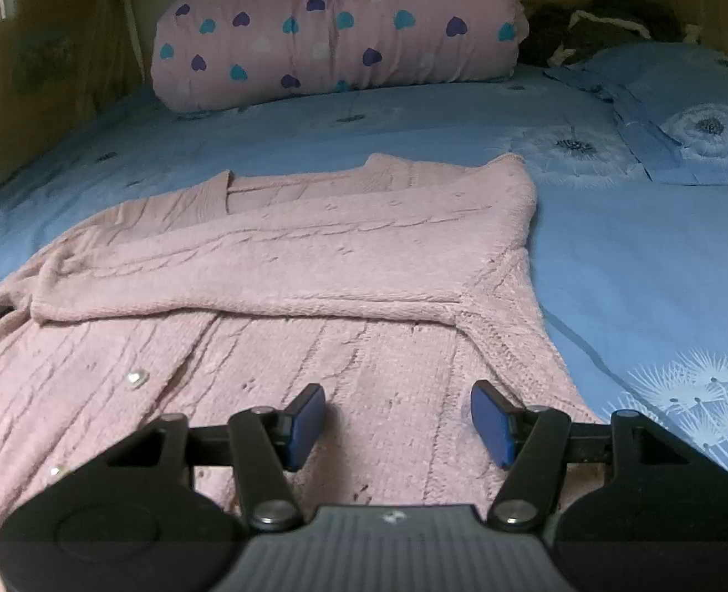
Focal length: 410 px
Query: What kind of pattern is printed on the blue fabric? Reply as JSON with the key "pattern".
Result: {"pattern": "white flowers"}
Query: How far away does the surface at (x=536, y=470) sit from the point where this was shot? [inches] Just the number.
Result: 2.6
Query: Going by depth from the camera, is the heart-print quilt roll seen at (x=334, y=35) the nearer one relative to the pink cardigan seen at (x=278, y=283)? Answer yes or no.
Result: No.
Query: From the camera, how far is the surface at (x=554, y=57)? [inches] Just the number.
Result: 34.5
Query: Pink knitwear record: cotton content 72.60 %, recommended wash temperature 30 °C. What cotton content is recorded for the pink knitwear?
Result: The recorded cotton content is 72.60 %.
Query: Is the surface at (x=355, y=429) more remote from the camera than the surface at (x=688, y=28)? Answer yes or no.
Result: No.
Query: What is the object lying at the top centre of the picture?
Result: It is a pink, bolster-like roll printed with hearts.
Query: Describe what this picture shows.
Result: A black gripper with blue-faced fingers is held in front of a partly folded pink knit cardigan on blue floral bedding, with a heart-printed roll behind it.
